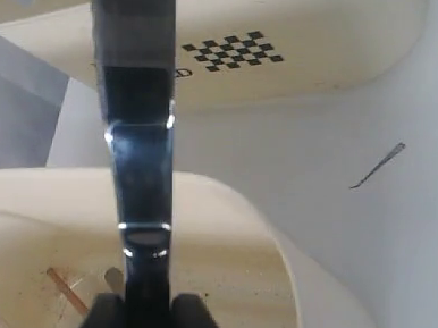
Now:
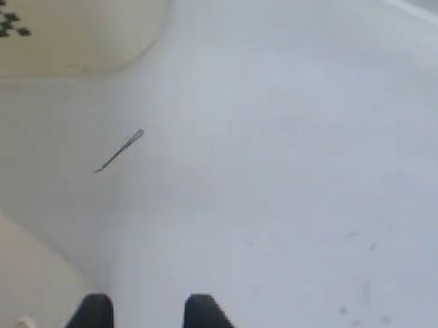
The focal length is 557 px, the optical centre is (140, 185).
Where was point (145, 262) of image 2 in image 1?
[417, 286]
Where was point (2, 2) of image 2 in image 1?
[260, 35]
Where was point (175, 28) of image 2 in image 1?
[435, 30]
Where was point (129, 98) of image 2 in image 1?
[385, 109]
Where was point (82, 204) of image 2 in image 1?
[338, 223]
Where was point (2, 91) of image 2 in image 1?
[246, 113]
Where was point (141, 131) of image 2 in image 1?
[401, 144]
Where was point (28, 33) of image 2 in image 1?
[281, 59]
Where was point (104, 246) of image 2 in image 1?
[367, 267]
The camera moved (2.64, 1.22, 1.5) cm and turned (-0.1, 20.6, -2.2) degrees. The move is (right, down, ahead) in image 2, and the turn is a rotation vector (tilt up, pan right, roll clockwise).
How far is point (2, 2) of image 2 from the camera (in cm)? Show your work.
In image 1: (260, 35)
Lens distortion: small
Corrected for the turn = (260, 35) rotated by (0.1, -20.6, 2.2) degrees = (63, 37)
Disparity in x = 63 - 2 = 61 px
Pixels from centre = 63 - 140 = -77 px
Depth = (focal length * move right - pixels from centre * move ahead) / disparity = (557 * 2.64 - (-77) * 1.5) / 61 = (1470.48 - (-115.5)) / 61 = 1585.98 / 61 = 26.0 cm
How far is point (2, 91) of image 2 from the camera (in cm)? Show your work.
In image 1: (246, 113)
Lens distortion: small
Corrected for the turn = (246, 113) rotated by (0.1, -20.6, 2.2) degrees = (46, 113)
Disparity in x = 46 - 2 = 44 px
Pixels from centre = 46 - 140 = -94 px
Depth = (focal length * move right - pixels from centre * move ahead) / disparity = (557 * 2.64 - (-94) * 1.5) / 44 = (1470.48 - (-141)) / 44 = 1611.48 / 44 = 36.6 cm
